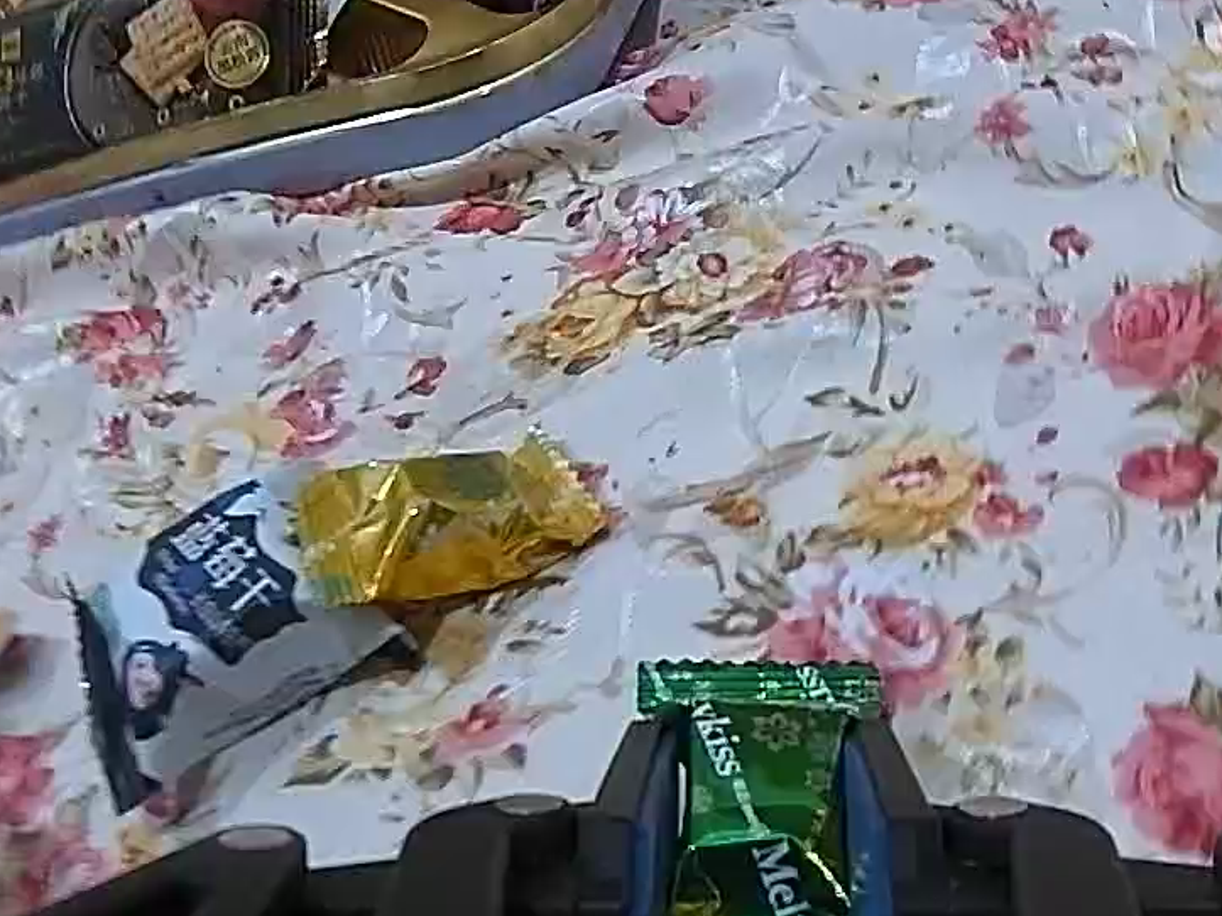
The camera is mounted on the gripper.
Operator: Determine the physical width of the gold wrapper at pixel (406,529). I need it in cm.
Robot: 2.4 cm
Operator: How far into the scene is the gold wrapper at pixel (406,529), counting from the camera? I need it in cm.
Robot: 20.1 cm
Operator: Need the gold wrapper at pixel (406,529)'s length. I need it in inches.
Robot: 2.1 in
